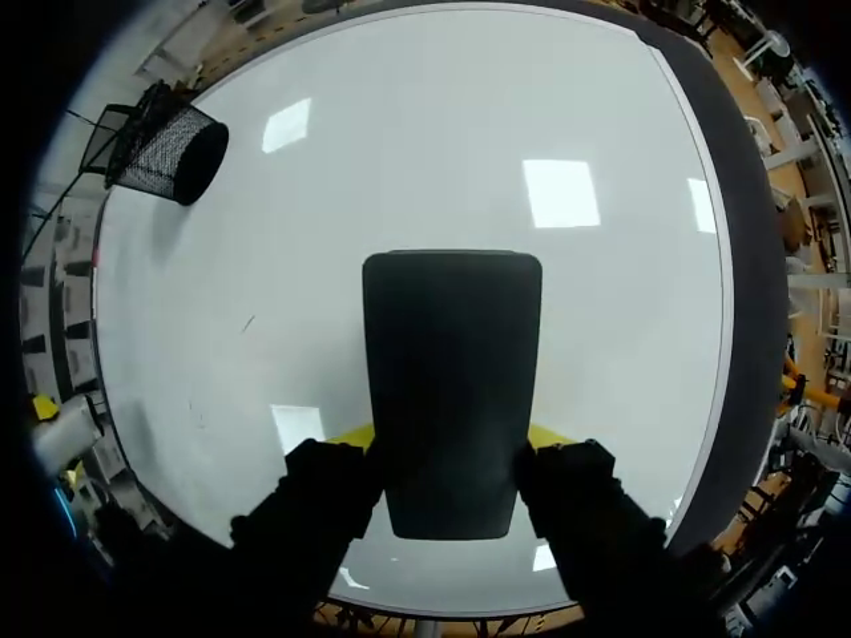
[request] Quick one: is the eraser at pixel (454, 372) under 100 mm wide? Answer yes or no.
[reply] Yes
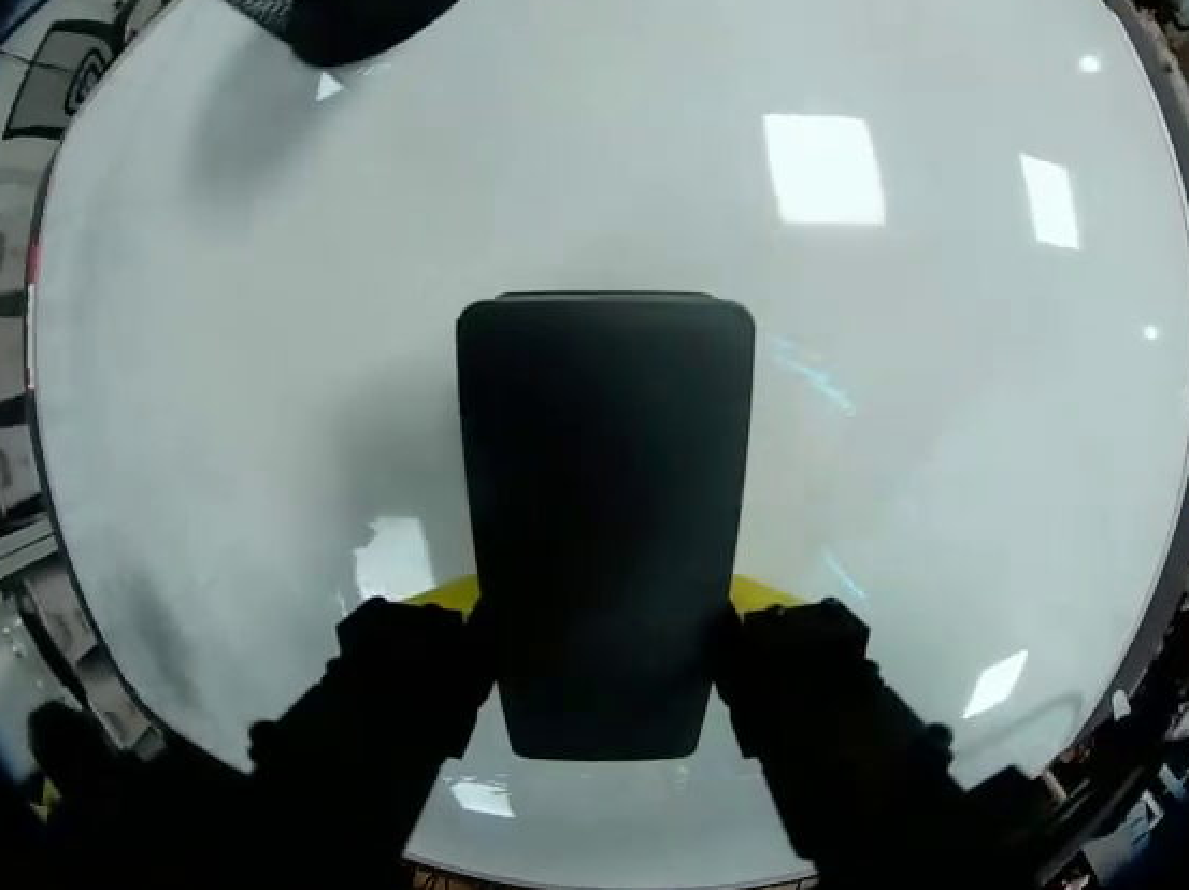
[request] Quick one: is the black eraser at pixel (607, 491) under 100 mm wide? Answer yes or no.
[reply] Yes
